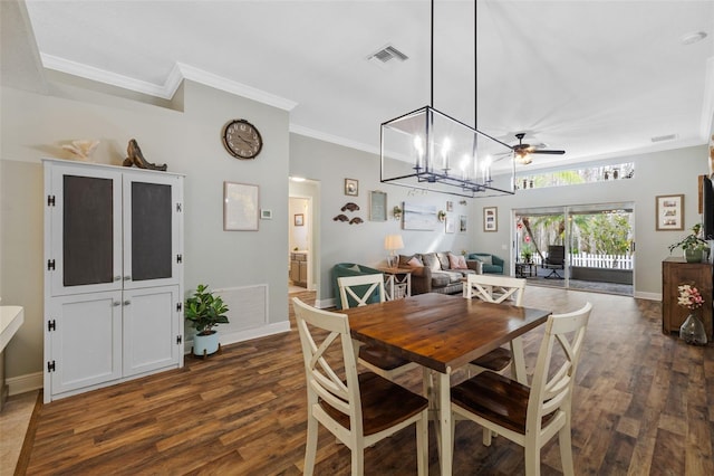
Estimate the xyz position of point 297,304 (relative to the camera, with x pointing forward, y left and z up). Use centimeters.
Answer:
(150, 29, -33)

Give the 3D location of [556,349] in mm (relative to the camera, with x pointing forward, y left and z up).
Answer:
(3479, -2269, -1265)

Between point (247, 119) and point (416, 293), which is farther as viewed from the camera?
point (416, 293)

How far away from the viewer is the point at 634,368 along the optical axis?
2955 millimetres

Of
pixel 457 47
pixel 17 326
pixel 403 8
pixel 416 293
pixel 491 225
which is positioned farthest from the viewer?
pixel 491 225

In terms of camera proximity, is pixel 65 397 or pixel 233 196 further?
pixel 233 196

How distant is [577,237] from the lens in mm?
8062

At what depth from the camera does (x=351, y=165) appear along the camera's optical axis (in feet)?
18.6

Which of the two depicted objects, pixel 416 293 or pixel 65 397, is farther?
pixel 416 293

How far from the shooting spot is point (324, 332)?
406 cm

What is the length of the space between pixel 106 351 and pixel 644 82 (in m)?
6.01

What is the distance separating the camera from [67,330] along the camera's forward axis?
2.43 meters

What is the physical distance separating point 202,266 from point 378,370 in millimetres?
2353

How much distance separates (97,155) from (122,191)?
21.2 inches

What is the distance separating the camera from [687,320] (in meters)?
3.63

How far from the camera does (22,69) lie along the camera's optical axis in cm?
227

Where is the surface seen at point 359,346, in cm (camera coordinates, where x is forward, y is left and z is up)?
(212, -2, -76)

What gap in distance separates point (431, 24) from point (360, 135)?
3.04 metres

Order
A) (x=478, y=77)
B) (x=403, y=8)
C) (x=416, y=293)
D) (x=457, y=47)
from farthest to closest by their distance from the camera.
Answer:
1. (x=416, y=293)
2. (x=478, y=77)
3. (x=457, y=47)
4. (x=403, y=8)

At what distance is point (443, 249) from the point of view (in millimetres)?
7812

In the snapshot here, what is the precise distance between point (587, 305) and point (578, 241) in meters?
8.30

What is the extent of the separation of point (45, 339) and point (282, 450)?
2.06 meters

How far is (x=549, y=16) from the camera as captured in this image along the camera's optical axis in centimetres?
236
